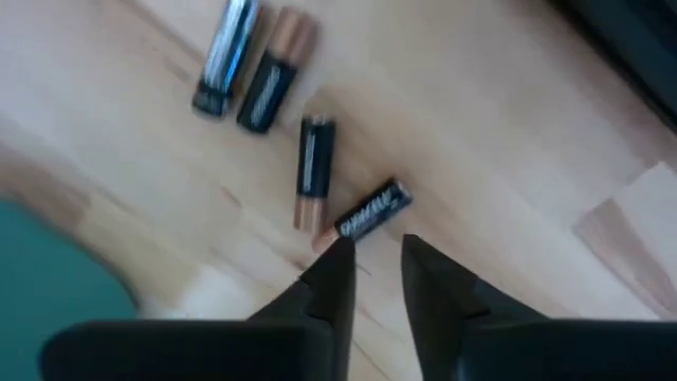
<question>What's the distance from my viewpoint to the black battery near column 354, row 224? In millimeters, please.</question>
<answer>142 millimeters</answer>
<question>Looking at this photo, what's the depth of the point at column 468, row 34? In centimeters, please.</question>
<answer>11.7 centimeters</answer>
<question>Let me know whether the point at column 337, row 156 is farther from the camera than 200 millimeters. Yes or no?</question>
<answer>no</answer>
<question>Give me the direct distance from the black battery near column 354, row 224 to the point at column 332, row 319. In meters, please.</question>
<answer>0.082 meters</answer>
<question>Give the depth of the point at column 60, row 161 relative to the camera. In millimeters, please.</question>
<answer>165 millimeters</answer>
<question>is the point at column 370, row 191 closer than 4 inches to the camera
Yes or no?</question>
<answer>no</answer>
